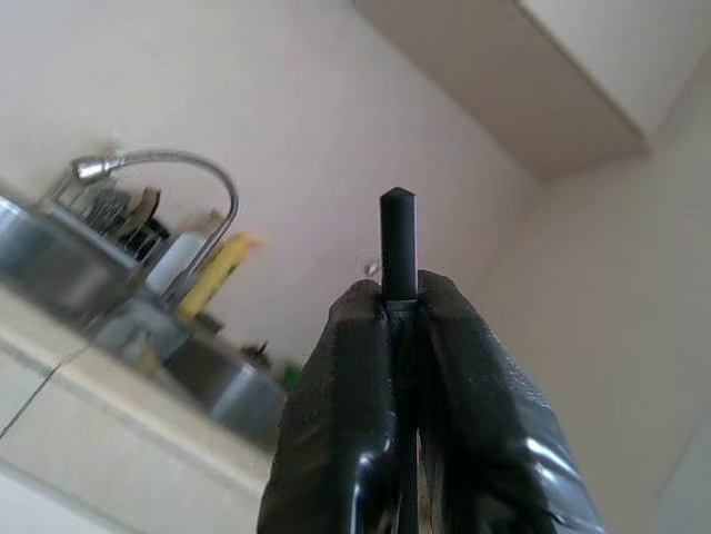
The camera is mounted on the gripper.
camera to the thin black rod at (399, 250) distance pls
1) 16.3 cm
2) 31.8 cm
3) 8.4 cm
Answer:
3)
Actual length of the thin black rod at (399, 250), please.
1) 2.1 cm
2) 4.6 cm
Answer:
1)
